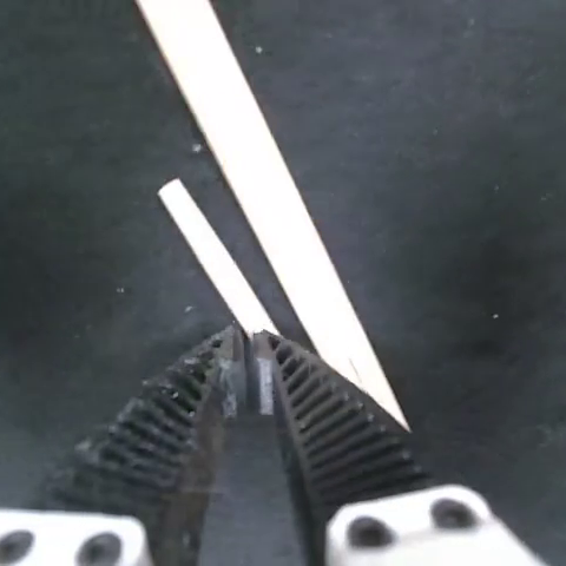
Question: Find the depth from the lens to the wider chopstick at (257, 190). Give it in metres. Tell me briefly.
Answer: The camera is 0.124 meters from the wider chopstick at (257, 190).

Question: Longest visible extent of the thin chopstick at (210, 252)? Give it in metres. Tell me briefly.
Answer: Estimated 0.044 meters.

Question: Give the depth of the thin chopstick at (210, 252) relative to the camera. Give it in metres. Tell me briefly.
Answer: 0.131 meters.

